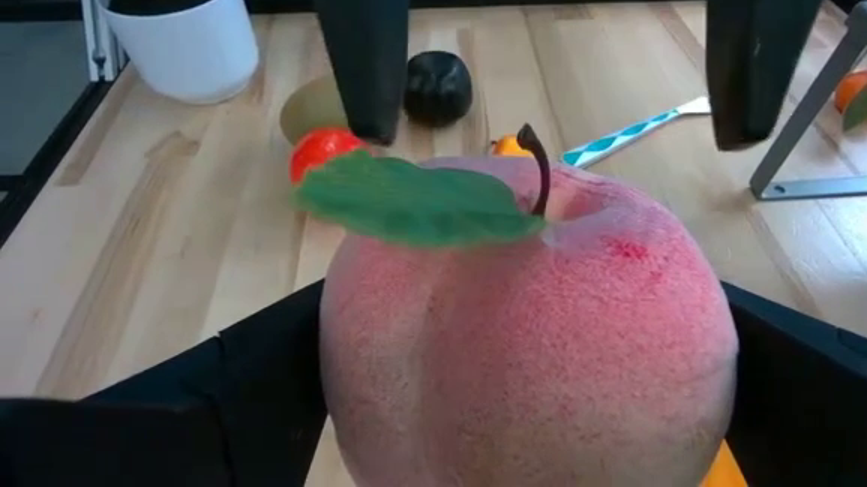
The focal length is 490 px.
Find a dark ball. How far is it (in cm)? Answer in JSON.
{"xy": [438, 98], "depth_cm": 36.1}
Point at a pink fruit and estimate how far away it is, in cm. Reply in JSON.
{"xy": [528, 357], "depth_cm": 6.3}
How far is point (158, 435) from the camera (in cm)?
5.0
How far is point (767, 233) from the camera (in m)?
0.32
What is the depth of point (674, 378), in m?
0.06
